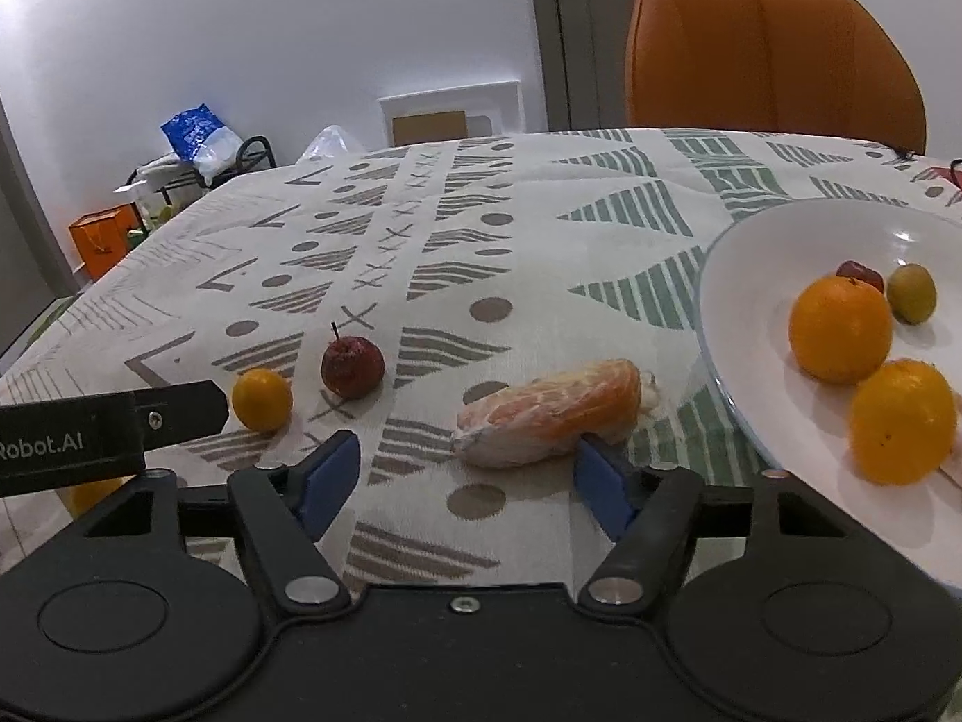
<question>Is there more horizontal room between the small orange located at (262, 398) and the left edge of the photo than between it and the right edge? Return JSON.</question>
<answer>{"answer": "no"}</answer>
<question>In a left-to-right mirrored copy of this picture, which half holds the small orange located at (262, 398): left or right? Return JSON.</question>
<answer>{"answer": "right"}</answer>
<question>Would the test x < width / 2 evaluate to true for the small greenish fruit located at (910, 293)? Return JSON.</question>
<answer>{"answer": "no"}</answer>
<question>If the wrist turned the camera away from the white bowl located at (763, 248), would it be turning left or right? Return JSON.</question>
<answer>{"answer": "left"}</answer>
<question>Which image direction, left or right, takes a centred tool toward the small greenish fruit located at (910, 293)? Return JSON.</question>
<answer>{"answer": "right"}</answer>
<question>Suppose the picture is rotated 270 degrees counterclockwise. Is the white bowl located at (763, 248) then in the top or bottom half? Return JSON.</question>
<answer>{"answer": "bottom"}</answer>
